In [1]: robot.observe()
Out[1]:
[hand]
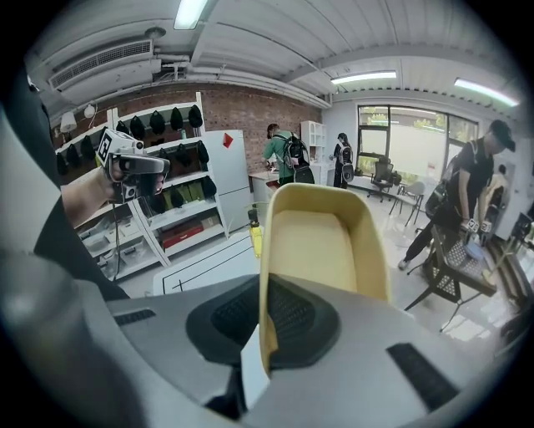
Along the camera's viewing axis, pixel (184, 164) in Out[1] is 1.25 metres out.
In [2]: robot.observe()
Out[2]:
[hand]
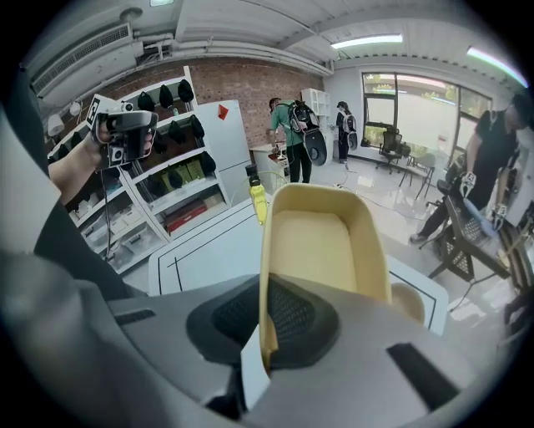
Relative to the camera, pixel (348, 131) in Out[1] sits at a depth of 2.98 metres.
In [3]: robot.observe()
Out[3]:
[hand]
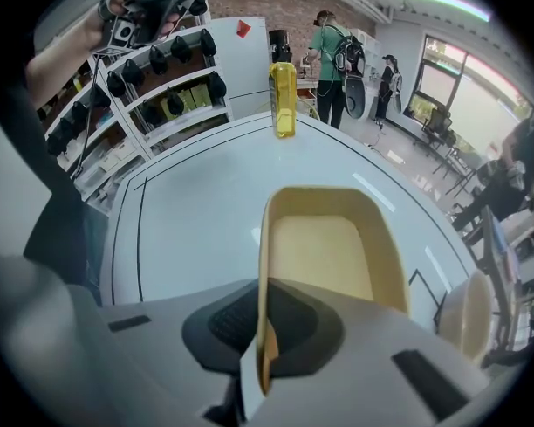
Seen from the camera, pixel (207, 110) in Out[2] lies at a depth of 1.15 metres.
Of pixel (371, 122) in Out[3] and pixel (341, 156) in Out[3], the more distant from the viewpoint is pixel (371, 122) in Out[3].
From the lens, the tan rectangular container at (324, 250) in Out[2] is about 0.12 metres away.
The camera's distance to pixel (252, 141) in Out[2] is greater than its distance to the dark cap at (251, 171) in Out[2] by 1.94 metres.
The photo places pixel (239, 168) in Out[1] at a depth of 1.75 metres.
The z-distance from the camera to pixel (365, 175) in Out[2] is 2.26 metres.
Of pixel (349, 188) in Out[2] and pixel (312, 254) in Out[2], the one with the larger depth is pixel (349, 188) in Out[2].
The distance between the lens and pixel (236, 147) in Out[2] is 1.57 metres.
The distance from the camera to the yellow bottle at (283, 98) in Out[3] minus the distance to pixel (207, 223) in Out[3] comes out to 0.03 metres.
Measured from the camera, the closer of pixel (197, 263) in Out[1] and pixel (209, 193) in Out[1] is pixel (197, 263) in Out[1].
